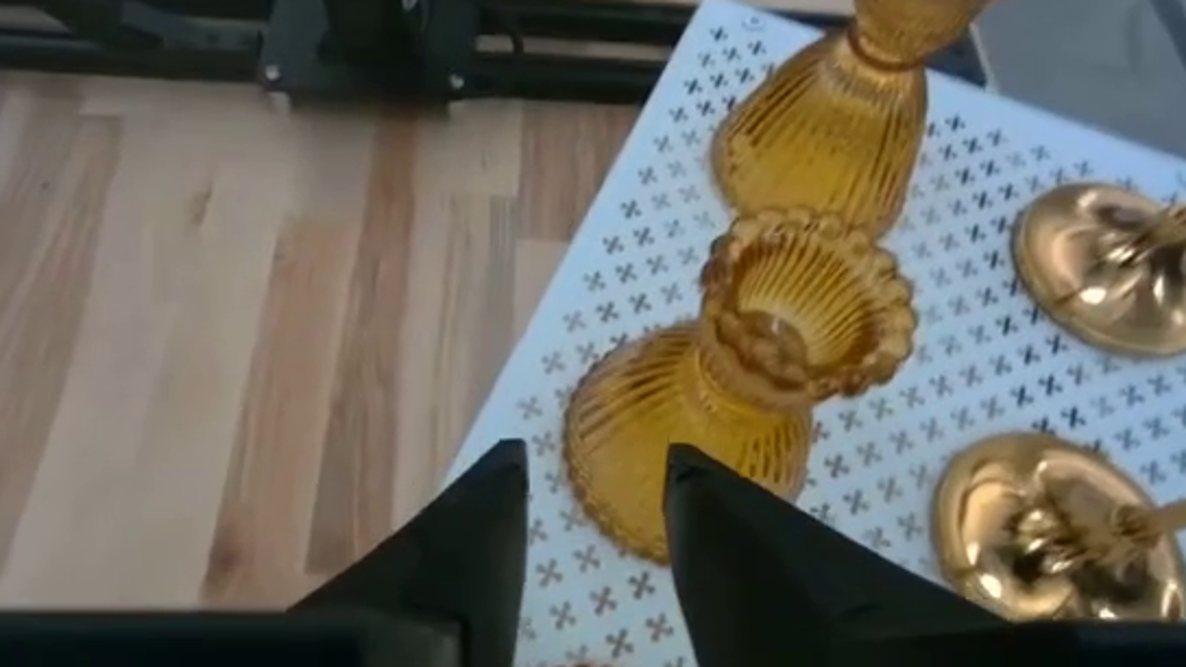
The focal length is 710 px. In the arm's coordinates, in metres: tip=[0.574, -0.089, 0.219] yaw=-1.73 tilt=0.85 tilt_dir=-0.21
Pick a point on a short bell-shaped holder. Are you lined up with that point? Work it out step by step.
Short bell-shaped holder: pixel (799, 336)
Going straight down, the gripper lands at: (549, 575)
Error right in the image: about 0.041 m
Error up in the image: about 0.031 m
Image right, in the arm's axes = (cos(yaw), sin(yaw)) = (cos(-1.73), sin(-1.73)) = (-0.159, -0.987)
Image up, in the arm's axes = (-sin(yaw), cos(yaw)) = (0.987, -0.159)
Move = error right * image right + error up * image up = 0.041 * (-0.159, -0.987) + 0.031 * (0.987, -0.159) = (0.024, -0.045) m
Goal = tip + move = (0.574, -0.089) + (0.024, -0.045) = (0.598, -0.134) m
Distance to move = sqrt(0.024^2 + (-0.045)^2) = 0.051 m
Lined up (within 0.02 m)? 0.051 >= 0.02, so no
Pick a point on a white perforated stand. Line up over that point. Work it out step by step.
White perforated stand: pixel (1001, 376)
Going straight down, the gripper lands at: (549, 575)
Error right in the image: about 0.145 m
Error up in the image: about 0.063 m
Image right, in the arm's axes = (cos(yaw), sin(yaw)) = (cos(-1.73), sin(-1.73)) = (-0.159, -0.987)
Image up, in the arm's axes = (-sin(yaw), cos(yaw)) = (0.987, -0.159)
Move = error right * image right + error up * image up = 0.145 * (-0.159, -0.987) + 0.063 * (0.987, -0.159) = (0.039, -0.153) m
Goal = tip + move = (0.574, -0.089) + (0.039, -0.153) = (0.613, -0.242) m
Distance to move = sqrt(0.039^2 + (-0.153)^2) = 0.158 m
Lined up to begin with (within 0.02 m)? 0.158 >= 0.02, so no
